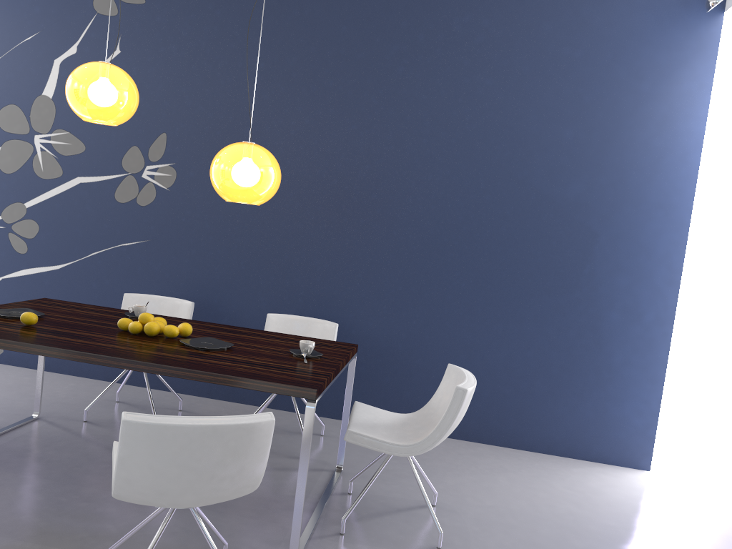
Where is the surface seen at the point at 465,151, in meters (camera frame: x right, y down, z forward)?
(0.72, -0.89, 4.57)

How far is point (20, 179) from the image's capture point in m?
5.07

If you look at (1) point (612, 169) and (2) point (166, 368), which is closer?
(2) point (166, 368)

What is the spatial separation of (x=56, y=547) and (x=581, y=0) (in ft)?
14.7

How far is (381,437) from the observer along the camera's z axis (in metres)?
3.09

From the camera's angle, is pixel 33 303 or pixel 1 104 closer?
pixel 33 303

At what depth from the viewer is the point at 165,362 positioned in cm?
280

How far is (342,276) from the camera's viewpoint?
4.75 metres

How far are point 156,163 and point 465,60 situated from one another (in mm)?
2453

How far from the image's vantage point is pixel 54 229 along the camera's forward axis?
16.6 ft

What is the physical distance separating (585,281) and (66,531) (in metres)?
3.52

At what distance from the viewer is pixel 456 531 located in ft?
10.6

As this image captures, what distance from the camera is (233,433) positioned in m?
2.09

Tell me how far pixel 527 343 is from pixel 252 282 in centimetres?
210

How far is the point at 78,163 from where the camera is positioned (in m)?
5.00

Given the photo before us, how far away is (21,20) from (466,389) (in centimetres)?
454

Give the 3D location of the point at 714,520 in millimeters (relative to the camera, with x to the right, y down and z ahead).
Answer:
(2079, 1469, 3782)

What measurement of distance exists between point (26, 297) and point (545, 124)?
4254mm

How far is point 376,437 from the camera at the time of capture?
301cm

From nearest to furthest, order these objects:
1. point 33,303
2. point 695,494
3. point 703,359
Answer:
1. point 33,303
2. point 695,494
3. point 703,359

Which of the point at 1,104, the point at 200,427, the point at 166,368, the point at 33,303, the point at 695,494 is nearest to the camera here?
the point at 200,427

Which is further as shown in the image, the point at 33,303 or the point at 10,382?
the point at 10,382

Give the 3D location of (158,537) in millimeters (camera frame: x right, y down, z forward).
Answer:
(-742, 942, 2266)
